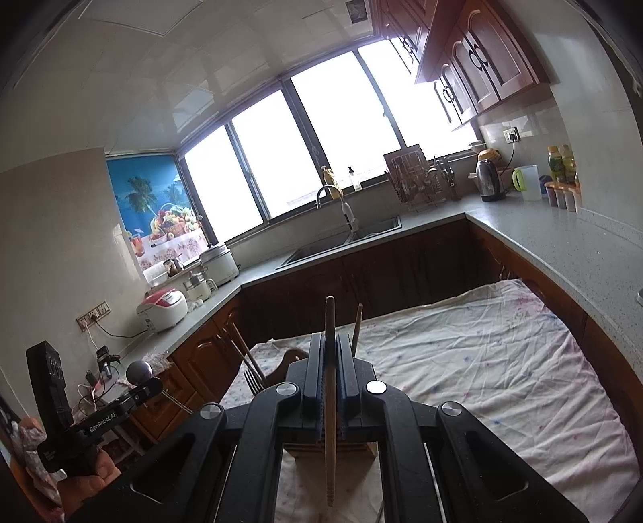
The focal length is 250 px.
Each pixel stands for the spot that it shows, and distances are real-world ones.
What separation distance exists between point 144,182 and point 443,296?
2.490m

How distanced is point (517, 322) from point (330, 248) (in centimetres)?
116.4

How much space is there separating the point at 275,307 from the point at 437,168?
1390mm

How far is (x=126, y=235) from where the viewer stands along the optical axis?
1.341 m

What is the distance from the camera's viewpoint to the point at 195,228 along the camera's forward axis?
219.3 cm

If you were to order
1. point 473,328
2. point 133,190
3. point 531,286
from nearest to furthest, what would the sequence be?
point 473,328 < point 531,286 < point 133,190

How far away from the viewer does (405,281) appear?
1.314m

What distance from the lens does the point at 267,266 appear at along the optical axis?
1.744m

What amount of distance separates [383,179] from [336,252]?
806mm

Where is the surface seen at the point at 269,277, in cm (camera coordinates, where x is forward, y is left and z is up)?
(150.1, 35.6, -0.8)

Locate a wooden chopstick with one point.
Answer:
[330, 402]

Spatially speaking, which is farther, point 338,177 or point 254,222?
point 254,222

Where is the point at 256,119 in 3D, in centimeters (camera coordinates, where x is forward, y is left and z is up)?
(185.6, 63.2, 141.5)

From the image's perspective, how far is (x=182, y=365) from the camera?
39.71 inches

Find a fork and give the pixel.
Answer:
[253,382]

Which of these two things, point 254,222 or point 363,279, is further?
point 254,222

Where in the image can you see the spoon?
(281, 371)

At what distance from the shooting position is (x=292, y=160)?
1942 mm

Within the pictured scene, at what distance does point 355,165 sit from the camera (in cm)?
181.9

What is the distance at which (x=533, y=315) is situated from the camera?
37.2cm
